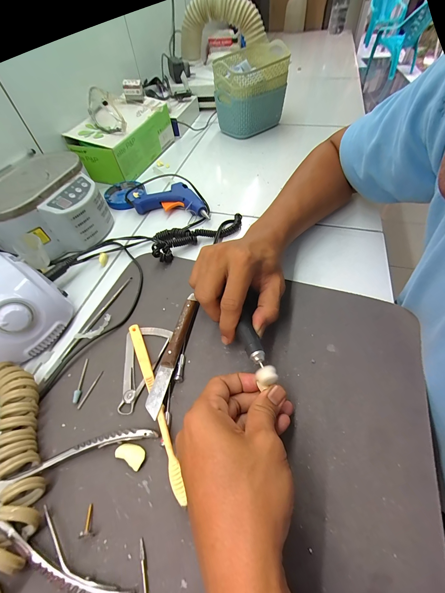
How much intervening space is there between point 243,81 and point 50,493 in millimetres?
734

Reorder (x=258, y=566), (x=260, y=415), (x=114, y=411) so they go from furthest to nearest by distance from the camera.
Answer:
(x=114, y=411) > (x=260, y=415) > (x=258, y=566)

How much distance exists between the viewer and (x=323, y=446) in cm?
22.8

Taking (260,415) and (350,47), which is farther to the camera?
(350,47)

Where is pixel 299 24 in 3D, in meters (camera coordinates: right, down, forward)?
(0.457, -1.617, 1.477)

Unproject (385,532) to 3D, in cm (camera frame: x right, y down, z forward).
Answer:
(12.6, 18.2, 19.1)

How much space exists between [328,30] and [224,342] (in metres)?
1.98

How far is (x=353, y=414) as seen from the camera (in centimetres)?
24.1

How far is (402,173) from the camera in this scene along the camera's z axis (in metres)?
0.30

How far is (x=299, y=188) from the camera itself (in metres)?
0.37

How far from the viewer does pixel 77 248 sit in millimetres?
399

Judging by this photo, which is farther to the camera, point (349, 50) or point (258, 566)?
point (349, 50)

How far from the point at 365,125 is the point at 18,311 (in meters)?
0.48

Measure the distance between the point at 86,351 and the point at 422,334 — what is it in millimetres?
384

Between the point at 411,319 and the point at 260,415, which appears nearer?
the point at 260,415

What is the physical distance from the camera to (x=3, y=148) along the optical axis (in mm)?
452

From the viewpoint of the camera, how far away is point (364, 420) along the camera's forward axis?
9.32 inches

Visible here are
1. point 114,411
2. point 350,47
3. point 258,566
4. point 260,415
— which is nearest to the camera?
point 258,566

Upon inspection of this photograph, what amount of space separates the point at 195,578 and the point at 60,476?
0.457ft

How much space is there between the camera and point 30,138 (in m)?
0.42

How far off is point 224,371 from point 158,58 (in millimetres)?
971

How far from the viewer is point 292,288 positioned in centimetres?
33.8

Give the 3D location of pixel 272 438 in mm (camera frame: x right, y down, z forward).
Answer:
(36, 101, 176)
